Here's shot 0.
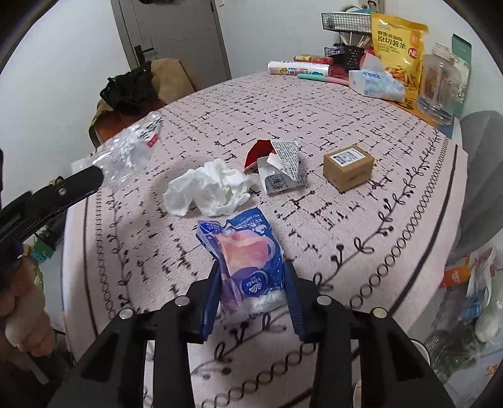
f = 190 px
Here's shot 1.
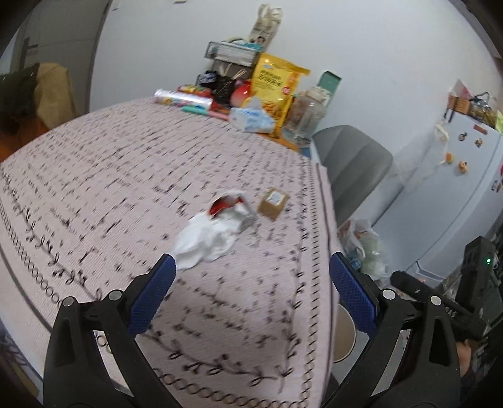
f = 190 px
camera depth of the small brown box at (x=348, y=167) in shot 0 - 16cm.
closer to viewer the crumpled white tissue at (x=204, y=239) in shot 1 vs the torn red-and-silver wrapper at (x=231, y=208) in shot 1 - The crumpled white tissue.
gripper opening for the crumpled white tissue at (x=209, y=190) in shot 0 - 5cm.
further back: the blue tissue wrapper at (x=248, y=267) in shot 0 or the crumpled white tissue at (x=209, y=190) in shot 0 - The crumpled white tissue.
